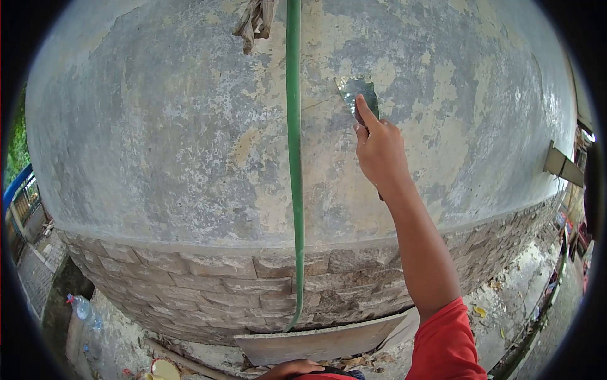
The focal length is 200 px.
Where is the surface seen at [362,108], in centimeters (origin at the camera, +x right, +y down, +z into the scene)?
(8.7, -12.2, 26.1)

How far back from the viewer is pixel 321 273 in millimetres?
507

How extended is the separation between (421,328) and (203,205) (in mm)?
460

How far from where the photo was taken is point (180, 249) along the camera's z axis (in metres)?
0.417

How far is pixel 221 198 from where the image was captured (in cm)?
36.5

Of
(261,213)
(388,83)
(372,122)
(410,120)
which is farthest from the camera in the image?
(261,213)

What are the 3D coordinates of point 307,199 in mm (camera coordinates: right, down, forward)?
(8, 17, 392)

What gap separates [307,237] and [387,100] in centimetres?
34.3

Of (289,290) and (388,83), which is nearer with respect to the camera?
(388,83)

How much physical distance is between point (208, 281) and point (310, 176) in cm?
43.1

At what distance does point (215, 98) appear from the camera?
264 millimetres

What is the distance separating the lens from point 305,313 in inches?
25.20

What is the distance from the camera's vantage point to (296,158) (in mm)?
287

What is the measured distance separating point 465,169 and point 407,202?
371 mm

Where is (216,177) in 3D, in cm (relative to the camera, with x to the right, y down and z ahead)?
(-16.3, -2.5, 33.9)

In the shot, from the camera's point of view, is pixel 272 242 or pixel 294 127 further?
pixel 272 242

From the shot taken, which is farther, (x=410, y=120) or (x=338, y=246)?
(x=338, y=246)

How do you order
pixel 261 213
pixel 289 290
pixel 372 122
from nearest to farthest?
pixel 372 122 < pixel 261 213 < pixel 289 290

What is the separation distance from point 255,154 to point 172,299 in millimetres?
689

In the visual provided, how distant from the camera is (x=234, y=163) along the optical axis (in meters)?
0.331

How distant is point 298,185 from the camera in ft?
1.020

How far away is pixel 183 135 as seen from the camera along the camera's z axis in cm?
28.6

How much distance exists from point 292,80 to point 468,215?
71.7 centimetres
